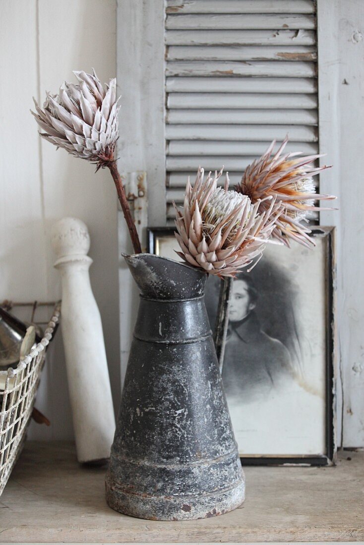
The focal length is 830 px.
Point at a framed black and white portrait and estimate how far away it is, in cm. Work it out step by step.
Pixel: (276, 350)
Edge pixels: (266, 246), (292, 463)
Apparent span = √((292 - 266)² + (463 - 246)²) = 219 px
True span ≈ 34.2 cm
Depth = focal length × true span / apparent span = 830 × 34.2 / 219 = 129.6 cm
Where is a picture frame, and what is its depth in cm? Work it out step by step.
Pixel: (316, 334)
Edge pixels: (267, 245), (318, 464)
Apparent span = √((318 - 267)² + (464 - 245)²) = 225 px
True span ≈ 35.3 cm
Depth = focal length × true span / apparent span = 830 × 35.3 / 225 = 130.2 cm
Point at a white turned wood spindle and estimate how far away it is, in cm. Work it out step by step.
Pixel: (84, 343)
Edge pixels: (68, 217), (97, 459)
Apparent span = √((97 - 68)² + (459 - 217)²) = 244 px
True span ≈ 38.1 cm
Depth = focal length × true span / apparent span = 830 × 38.1 / 244 = 129.6 cm
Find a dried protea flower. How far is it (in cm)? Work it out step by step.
Pixel: (87, 127)
Edge pixels: (64, 81), (140, 251)
Apparent span = √((140 - 64)² + (251 - 81)²) = 186 px
True span ≈ 24.0 cm
Depth = focal length × true span / apparent span = 830 × 24.0 / 186 = 107.1 cm
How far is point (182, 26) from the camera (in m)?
1.293
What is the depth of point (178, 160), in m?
1.310
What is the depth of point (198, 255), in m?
1.068
